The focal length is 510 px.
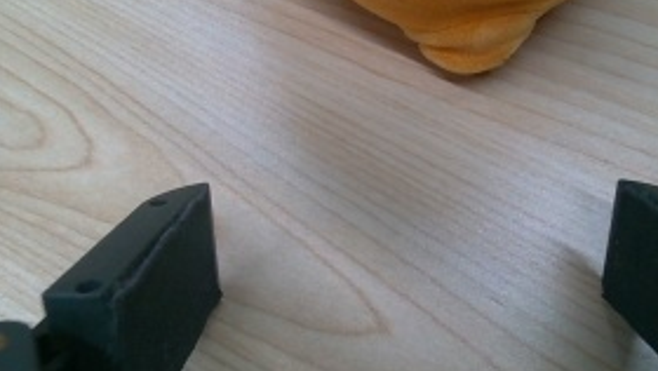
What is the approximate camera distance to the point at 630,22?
136mm

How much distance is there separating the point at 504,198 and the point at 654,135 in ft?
0.141

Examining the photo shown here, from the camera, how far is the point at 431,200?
0.115 meters

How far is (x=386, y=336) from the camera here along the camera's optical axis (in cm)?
10.3

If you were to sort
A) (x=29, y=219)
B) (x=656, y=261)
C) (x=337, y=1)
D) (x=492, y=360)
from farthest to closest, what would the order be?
1. (x=337, y=1)
2. (x=29, y=219)
3. (x=492, y=360)
4. (x=656, y=261)

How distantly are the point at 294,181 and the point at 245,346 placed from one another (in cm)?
3.8

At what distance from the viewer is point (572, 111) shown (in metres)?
0.124

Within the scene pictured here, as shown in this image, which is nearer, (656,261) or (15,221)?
(656,261)

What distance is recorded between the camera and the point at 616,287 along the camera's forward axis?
3.56 inches

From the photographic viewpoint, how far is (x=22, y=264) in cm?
11.6

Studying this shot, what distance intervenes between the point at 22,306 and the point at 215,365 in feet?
0.143

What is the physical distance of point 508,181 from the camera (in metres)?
0.116

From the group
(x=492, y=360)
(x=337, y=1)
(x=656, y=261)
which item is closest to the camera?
(x=656, y=261)

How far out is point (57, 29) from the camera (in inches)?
5.82

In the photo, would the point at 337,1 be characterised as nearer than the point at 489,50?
No

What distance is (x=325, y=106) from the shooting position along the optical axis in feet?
0.425

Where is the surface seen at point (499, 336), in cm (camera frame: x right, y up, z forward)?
(3.4, -3.0, 10.1)

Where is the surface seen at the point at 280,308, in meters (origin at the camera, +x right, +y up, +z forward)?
(-0.010, -0.025, 0.107)

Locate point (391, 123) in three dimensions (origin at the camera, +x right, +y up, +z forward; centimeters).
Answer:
(1.6, 1.5, 12.6)

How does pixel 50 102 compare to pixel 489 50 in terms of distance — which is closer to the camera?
pixel 489 50

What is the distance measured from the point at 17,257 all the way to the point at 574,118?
13.3cm

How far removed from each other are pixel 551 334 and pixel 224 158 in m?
0.082

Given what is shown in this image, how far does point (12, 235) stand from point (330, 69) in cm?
8.4
